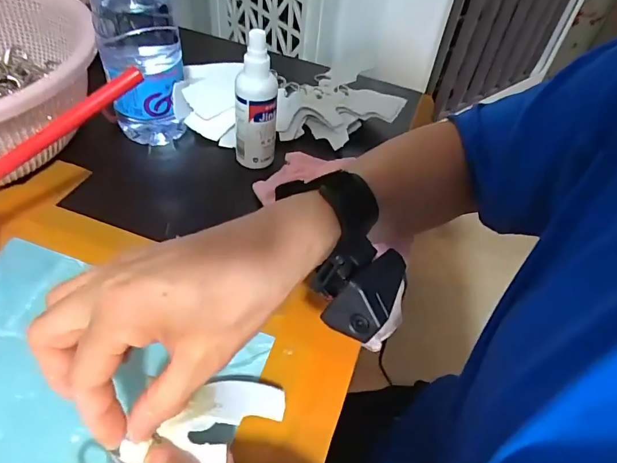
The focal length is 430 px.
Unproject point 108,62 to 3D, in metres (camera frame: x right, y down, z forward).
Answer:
(-0.182, -0.154, 0.389)

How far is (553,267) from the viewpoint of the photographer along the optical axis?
248mm

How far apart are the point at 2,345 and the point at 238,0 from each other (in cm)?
78.8

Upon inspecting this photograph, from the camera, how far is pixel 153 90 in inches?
15.62

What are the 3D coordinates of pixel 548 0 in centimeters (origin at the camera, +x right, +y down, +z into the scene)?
(44.5, -42.9, 77.7)

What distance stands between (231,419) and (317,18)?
67.7 cm

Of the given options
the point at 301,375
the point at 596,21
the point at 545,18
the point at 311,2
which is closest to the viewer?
the point at 301,375

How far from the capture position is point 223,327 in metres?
0.201

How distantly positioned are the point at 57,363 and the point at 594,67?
0.338 metres

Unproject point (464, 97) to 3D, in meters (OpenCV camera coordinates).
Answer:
(0.327, -0.282, 0.889)

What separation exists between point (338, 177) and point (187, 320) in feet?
0.382

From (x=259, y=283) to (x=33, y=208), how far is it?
0.915 feet

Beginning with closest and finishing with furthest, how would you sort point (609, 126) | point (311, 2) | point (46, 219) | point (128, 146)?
point (609, 126)
point (46, 219)
point (128, 146)
point (311, 2)

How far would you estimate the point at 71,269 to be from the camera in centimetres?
33.8

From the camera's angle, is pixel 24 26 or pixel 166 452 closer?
pixel 166 452

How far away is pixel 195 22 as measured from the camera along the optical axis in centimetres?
92.6

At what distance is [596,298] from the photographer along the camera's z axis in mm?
205

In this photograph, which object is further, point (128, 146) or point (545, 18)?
point (545, 18)

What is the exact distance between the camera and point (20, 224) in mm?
364

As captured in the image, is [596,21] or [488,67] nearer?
[488,67]

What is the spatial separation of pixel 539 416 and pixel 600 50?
0.717 ft

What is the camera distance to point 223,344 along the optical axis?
204mm

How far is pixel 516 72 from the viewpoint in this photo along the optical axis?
927 mm
